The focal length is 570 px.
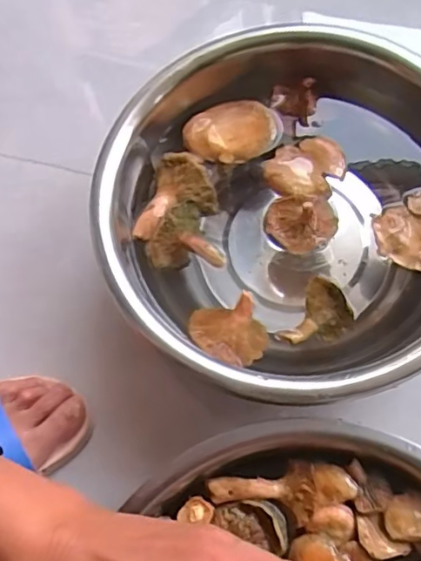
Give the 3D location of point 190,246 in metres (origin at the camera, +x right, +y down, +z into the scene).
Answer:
(-0.017, -0.028, 0.493)

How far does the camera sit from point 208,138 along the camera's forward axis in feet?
1.75

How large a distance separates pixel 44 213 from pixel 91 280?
3.60 inches

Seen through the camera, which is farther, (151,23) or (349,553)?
(151,23)

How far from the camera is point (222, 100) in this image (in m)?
0.56

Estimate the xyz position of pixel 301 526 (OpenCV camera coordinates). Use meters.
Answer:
(0.067, 0.182, 0.407)

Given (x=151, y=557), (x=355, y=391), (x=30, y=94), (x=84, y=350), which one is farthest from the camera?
(x=30, y=94)

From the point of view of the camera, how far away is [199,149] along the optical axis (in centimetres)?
53.1

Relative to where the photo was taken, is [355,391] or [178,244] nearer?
[355,391]

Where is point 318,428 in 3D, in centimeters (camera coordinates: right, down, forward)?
(7.9, 10.8, 40.6)

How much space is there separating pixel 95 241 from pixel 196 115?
164mm

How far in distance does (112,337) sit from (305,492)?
0.842 ft

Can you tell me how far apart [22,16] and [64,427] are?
48.7 centimetres

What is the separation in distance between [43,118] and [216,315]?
342 mm

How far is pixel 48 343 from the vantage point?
0.58 meters

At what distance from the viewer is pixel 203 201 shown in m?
0.52

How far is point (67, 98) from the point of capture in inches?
26.39

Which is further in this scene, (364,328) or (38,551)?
(364,328)

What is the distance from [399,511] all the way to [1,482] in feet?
0.91

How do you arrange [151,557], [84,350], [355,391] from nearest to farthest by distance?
[151,557]
[355,391]
[84,350]

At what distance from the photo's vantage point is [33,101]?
67.5 cm

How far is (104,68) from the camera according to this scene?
67.6 cm

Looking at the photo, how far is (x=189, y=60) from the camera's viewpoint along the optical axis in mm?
519
